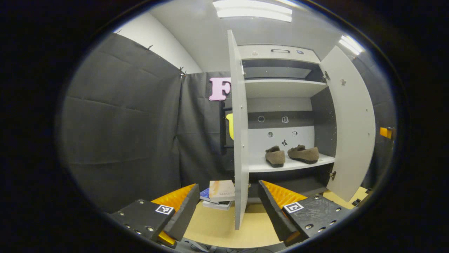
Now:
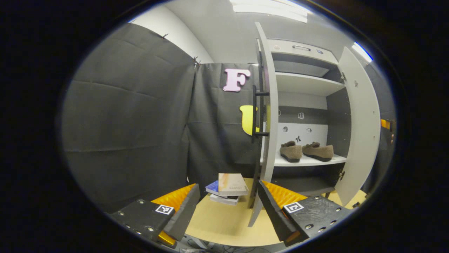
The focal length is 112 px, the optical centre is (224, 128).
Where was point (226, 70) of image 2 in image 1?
[211, 79]
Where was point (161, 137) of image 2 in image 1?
[152, 149]
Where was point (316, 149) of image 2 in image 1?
[301, 152]
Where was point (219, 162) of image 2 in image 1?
[209, 170]
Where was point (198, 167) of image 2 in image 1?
[191, 176]
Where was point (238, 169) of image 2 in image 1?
[228, 176]
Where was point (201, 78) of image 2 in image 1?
[187, 88]
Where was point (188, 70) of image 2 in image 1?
[174, 81]
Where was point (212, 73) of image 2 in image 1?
[197, 84]
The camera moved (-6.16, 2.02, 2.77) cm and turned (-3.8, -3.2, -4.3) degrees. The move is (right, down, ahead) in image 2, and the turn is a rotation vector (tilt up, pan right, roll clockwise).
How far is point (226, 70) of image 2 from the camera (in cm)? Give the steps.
Match in image 1: (211, 79)
Lens distortion: too large to triangulate
Depth by eye ≈ 114.0 cm
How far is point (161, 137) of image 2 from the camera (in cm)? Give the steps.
Match in image 1: (152, 149)
Lens distortion: too large to triangulate
Depth by eye ≈ 78.6 cm
